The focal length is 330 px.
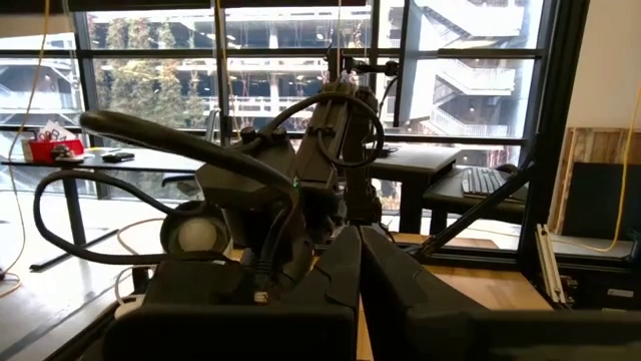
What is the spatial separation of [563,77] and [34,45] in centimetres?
415.1

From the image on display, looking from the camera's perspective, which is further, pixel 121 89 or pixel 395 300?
pixel 121 89

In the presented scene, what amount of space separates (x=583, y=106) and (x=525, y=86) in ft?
1.515

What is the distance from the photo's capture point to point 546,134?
2.154ft

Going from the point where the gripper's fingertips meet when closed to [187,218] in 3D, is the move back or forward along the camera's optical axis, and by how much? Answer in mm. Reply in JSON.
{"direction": "forward", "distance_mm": 515}

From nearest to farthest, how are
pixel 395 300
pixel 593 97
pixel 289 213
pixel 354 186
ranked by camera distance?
pixel 395 300, pixel 289 213, pixel 354 186, pixel 593 97

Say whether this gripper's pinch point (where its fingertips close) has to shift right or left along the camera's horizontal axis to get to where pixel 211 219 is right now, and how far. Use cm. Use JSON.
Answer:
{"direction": "left", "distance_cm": 23.0}

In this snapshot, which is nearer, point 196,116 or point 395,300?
point 395,300

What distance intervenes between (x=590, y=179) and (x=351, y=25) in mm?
2463

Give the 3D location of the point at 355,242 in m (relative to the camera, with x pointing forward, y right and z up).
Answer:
(0.092, 0.009, -0.016)

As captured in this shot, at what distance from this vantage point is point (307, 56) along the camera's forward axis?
9.387 feet

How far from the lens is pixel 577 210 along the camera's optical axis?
9.262ft

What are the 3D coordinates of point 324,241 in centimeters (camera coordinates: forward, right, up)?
(30.2, 0.0, -5.3)

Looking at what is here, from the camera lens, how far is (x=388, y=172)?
1.210 metres

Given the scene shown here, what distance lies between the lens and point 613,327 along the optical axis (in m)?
0.035

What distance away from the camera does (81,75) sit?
3.101 m

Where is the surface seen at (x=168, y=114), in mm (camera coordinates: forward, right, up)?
(3092, -1484, 659)

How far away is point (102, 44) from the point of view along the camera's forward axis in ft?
9.942

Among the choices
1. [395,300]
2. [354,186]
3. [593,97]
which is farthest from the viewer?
[593,97]

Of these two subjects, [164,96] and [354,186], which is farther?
[164,96]

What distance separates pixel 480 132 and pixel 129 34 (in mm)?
3327

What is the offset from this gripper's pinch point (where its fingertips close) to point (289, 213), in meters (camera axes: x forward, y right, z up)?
(0.105, -0.032, 0.000)

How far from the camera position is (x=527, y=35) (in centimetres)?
266.9

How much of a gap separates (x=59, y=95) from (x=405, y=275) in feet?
13.610

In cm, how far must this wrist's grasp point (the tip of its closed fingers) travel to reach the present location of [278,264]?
13.0

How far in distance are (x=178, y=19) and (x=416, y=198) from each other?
2846 millimetres

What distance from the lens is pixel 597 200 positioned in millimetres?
2769
